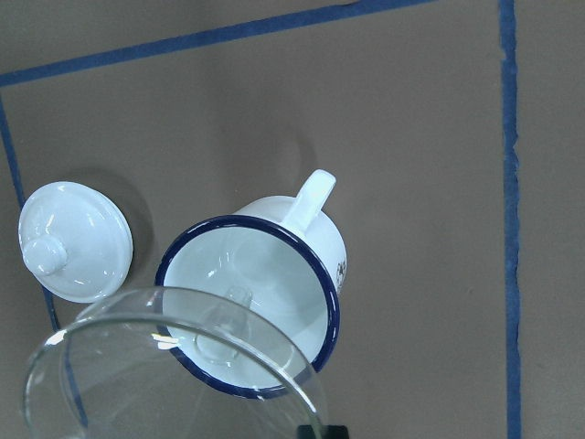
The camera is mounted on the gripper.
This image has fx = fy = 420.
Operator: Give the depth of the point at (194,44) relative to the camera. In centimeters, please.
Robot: The depth is 31.0 cm.
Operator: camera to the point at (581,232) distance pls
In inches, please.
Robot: Roughly 11.1 in.
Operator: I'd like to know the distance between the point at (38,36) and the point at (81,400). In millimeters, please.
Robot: About 287 mm apart.
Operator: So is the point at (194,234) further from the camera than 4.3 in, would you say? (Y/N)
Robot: Y
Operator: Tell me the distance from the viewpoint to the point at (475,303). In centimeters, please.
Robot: Estimated at 30.8 cm.
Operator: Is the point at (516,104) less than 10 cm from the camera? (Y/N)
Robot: N
